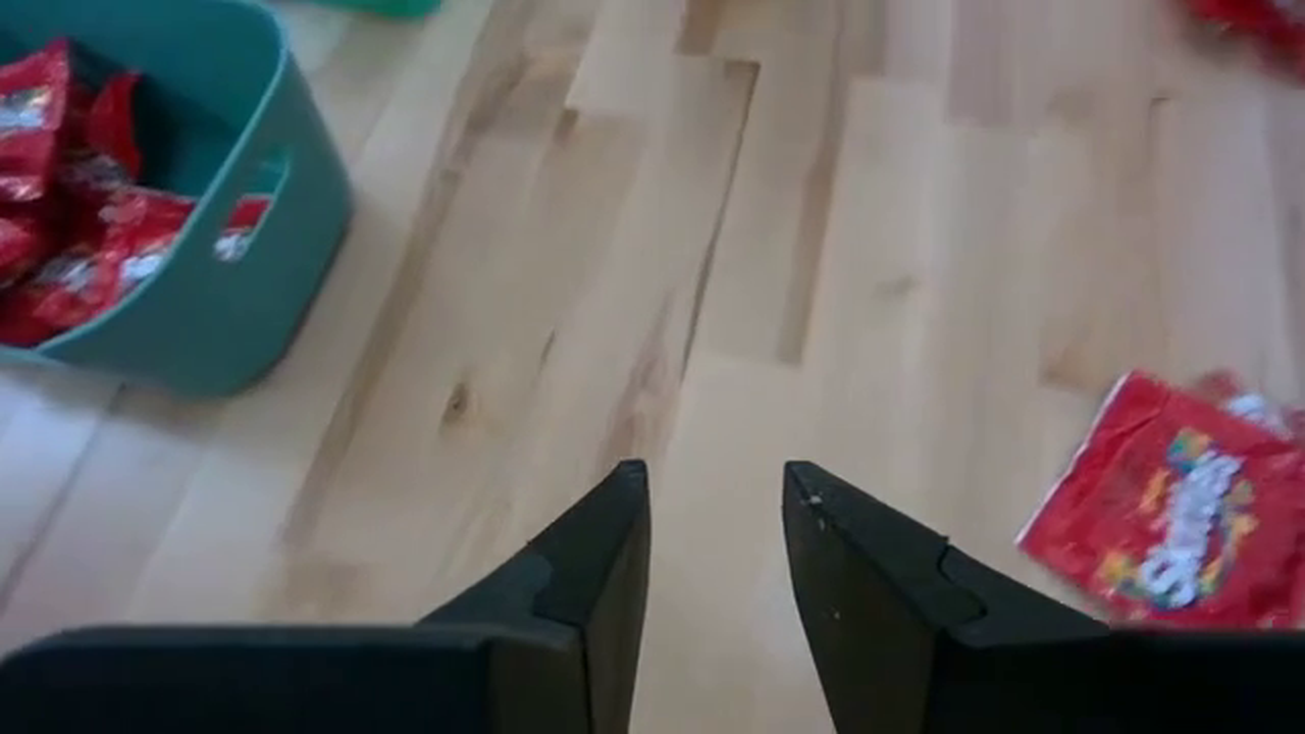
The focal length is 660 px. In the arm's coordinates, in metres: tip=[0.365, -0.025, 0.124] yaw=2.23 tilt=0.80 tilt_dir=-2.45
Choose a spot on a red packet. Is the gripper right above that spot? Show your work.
Red packet: pixel (37, 78)
Where the gripper would land: (705, 592)
Error right in the image ≈ -0.268 m
Error up in the image ≈ 0.196 m
Image right, in the arm's axes = (cos(yaw), sin(yaw)) = (cos(2.23), sin(2.23)) = (-0.612, 0.790)
Image up, in the arm's axes = (-sin(yaw), cos(yaw)) = (-0.790, -0.612)
Move = error right * image right + error up * image up = -0.268 * (-0.612, 0.790) + 0.196 * (-0.790, -0.612) = (0.009, -0.332) m
New position = tip + move = (0.365, -0.025) + (0.009, -0.332) = (0.374, -0.357) m
Distance to move = sqrt(0.009^2 + (-0.332)^2) = 0.332 m
Lined up (within 0.02 m)? 0.332 >= 0.02, so no
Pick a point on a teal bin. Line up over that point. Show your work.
Teal bin: pixel (192, 337)
Where the gripper would land: (705, 592)
Error right in the image ≈ -0.170 m
Error up in the image ≈ 0.076 m
Image right, in the arm's axes = (cos(yaw), sin(yaw)) = (cos(2.23), sin(2.23)) = (-0.612, 0.790)
Image up, in the arm's axes = (-sin(yaw), cos(yaw)) = (-0.790, -0.612)
Move = error right * image right + error up * image up = -0.170 * (-0.612, 0.790) + 0.076 * (-0.790, -0.612) = (0.044, -0.181) m
New position = tip + move = (0.365, -0.025) + (0.044, -0.181) = (0.409, -0.206) m
Distance to move = sqrt(0.044^2 + (-0.181)^2) = 0.186 m
Lined up already (within 0.02 m)? 0.186 >= 0.02, so no
